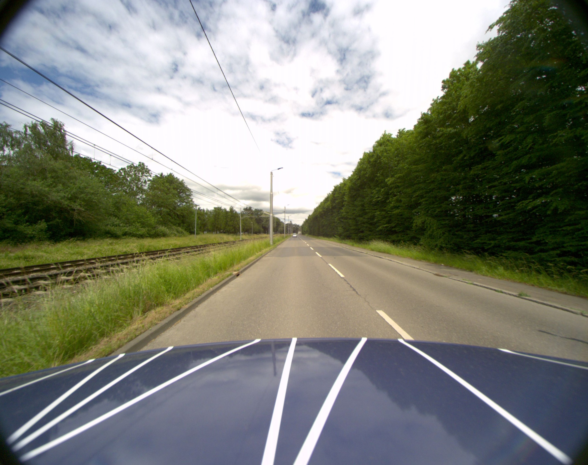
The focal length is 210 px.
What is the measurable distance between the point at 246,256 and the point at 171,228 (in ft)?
110

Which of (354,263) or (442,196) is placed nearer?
(354,263)

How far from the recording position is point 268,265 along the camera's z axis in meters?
10.9

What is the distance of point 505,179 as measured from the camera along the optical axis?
31.0ft

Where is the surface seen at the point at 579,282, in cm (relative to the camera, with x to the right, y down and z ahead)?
(974, 164, 708)

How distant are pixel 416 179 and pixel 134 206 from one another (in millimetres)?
37053

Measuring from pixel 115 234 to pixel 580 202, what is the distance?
3912cm

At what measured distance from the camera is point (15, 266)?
10.7 metres

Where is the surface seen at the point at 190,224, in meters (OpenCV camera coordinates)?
(-28.50, -2.81, 56.49)

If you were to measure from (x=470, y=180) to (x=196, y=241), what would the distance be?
34.2m

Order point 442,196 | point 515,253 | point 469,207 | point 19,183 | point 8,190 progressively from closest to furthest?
point 515,253 < point 469,207 < point 442,196 < point 8,190 < point 19,183

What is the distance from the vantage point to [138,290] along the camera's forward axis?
422 cm

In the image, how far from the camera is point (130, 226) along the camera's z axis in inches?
1231

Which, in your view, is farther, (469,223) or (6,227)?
(6,227)

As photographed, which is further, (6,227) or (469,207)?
(6,227)

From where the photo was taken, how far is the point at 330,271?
8833 millimetres

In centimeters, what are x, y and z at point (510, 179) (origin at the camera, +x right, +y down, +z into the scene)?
(914, -233, 875)

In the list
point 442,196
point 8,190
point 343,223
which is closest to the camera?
point 442,196

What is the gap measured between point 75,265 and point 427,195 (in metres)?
22.7

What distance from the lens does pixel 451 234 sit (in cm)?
1356

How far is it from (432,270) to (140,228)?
35187 mm

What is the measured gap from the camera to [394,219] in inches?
794

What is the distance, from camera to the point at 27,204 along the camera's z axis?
705 inches
